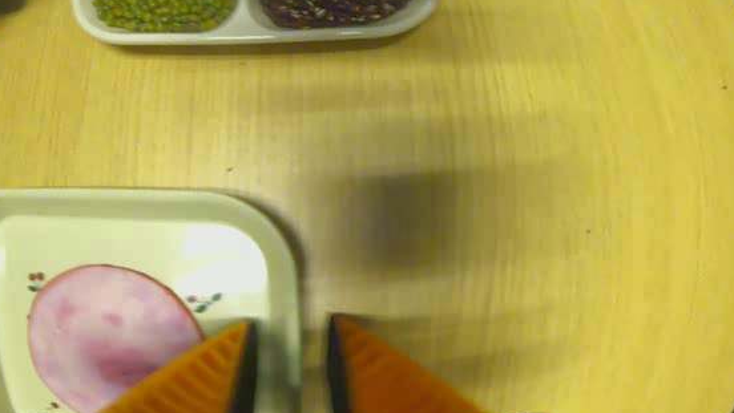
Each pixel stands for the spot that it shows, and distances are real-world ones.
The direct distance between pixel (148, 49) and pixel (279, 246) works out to 10 cm.
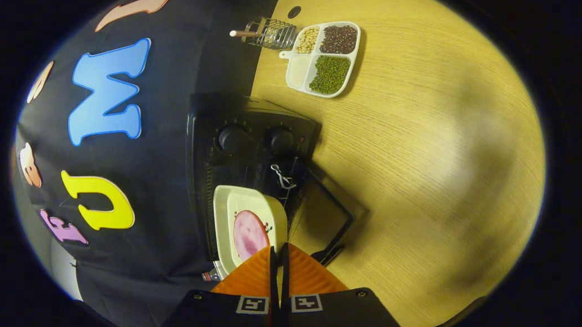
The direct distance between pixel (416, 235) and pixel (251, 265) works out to 18 cm.
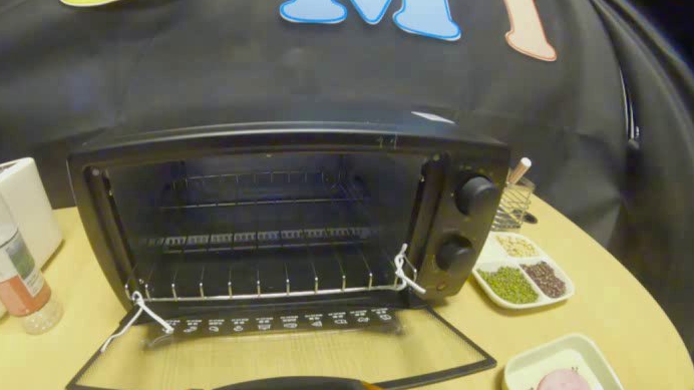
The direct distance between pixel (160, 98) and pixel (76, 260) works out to 34 cm.
